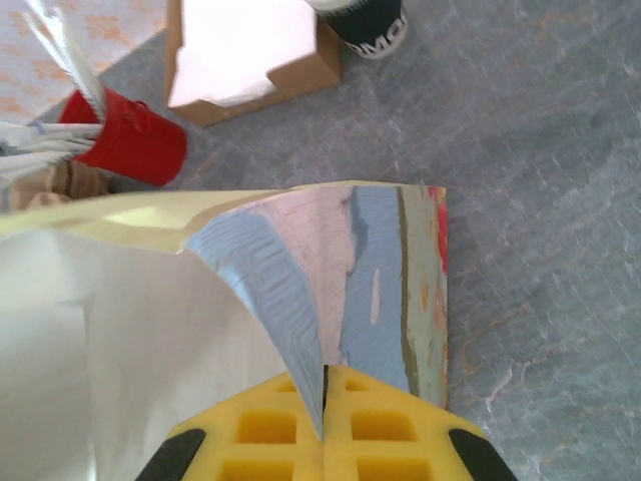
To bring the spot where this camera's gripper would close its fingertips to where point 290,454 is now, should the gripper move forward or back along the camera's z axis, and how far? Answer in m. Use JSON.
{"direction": "back", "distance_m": 0.035}

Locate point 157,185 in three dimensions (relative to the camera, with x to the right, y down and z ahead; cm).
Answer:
(-22.6, -7.0, 53.0)

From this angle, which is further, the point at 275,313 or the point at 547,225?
the point at 547,225

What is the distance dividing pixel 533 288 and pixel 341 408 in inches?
11.42

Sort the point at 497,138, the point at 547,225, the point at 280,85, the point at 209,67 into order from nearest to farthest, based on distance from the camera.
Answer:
the point at 547,225 → the point at 497,138 → the point at 280,85 → the point at 209,67

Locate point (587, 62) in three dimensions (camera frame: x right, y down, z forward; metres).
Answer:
(0.214, -0.142, 0.316)

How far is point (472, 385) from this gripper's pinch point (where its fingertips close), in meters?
0.270

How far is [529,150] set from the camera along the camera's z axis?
326mm

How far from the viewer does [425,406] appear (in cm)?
7.1

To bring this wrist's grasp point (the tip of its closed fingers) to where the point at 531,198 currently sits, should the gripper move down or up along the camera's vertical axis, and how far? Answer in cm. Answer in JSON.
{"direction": "up", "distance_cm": 6.7}

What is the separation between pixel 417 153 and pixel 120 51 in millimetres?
540

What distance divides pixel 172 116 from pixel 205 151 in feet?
0.303

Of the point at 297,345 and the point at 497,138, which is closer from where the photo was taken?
the point at 297,345

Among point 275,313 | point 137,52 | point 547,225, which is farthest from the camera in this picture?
point 137,52

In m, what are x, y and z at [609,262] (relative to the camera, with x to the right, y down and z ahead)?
(0.213, 0.018, 0.289)

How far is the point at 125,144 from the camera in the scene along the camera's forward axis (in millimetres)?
445

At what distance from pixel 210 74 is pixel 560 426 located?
0.480 metres

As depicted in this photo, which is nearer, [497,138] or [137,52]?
[497,138]

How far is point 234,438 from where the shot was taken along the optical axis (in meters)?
0.063

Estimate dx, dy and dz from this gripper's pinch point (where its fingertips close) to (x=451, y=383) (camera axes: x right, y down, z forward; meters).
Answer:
(0.106, 0.087, 0.234)

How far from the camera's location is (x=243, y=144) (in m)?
0.475

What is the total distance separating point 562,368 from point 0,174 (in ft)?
1.694

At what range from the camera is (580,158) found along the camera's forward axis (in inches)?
12.14

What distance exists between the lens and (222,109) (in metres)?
0.465

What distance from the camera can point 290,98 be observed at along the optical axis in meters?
0.451

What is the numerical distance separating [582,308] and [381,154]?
0.708 feet

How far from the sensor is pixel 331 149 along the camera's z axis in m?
0.416
